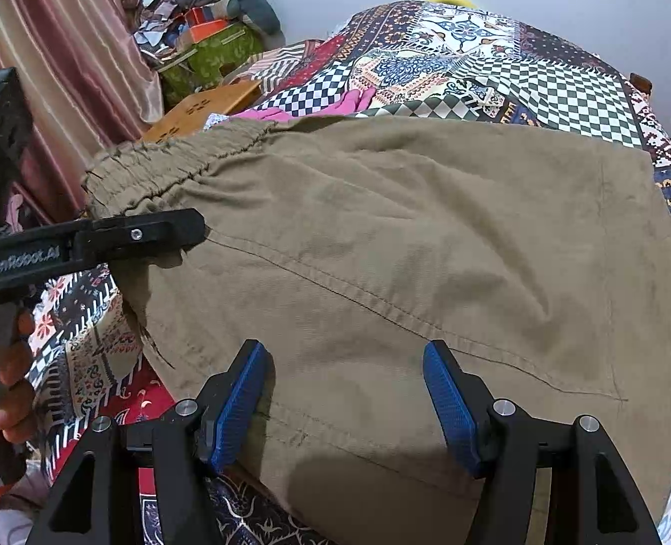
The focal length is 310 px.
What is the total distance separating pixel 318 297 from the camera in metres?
0.135

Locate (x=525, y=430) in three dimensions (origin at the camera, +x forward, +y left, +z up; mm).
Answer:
(59, -47, -40)

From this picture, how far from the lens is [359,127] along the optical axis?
0.778 ft

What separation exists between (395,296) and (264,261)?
6.5 cm

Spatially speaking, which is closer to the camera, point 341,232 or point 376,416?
point 376,416

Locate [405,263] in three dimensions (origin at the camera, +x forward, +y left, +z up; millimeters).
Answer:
(139, -32, 4)

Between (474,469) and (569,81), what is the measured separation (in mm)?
498

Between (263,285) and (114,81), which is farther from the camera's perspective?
(114,81)

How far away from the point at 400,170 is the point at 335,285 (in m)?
0.109

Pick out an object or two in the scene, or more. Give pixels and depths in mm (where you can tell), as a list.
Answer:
- wooden board [202, 110]: 674 mm
- waistband [162, 175]: 177 mm
- pants [427, 250]: 141 mm
- striped curtain [52, 40]

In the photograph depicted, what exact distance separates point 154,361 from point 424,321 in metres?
0.127

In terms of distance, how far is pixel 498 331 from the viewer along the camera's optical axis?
4.76 inches

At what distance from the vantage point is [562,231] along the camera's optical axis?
15.3cm

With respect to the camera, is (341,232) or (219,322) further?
(341,232)

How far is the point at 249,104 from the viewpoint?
69.2 centimetres

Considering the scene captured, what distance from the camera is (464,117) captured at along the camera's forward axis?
267mm

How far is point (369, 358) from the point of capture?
0.394 feet

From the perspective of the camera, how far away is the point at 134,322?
14.2 cm
